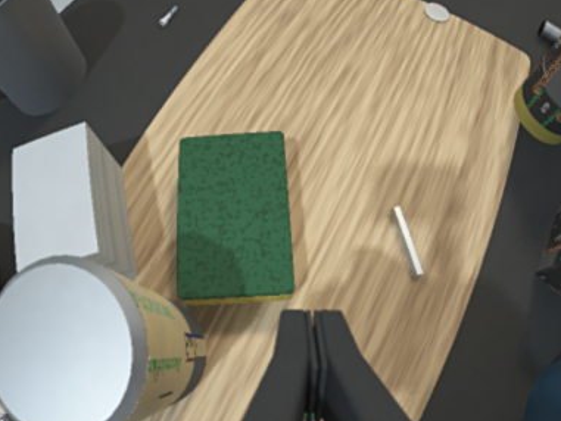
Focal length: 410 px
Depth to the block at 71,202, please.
Approximately 7.6 inches

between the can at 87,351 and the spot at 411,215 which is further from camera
The spot at 411,215

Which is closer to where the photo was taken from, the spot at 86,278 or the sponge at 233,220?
The spot at 86,278

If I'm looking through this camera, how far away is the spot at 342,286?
Approximately 9.6 inches

